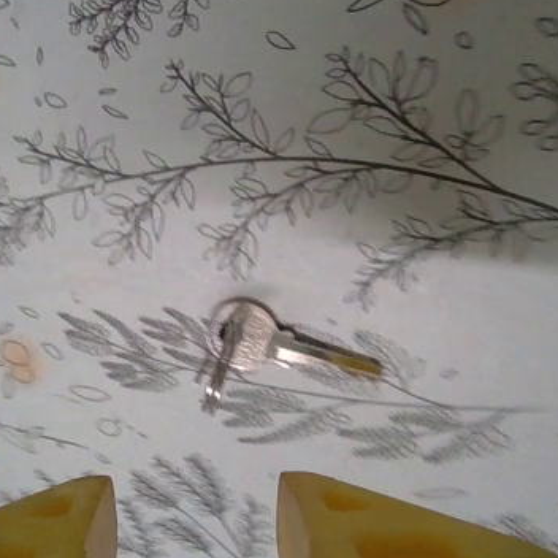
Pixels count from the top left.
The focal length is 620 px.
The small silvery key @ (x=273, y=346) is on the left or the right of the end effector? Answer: Going by the photo, right.
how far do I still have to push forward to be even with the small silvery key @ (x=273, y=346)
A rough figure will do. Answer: About 0.05 m along the axis.
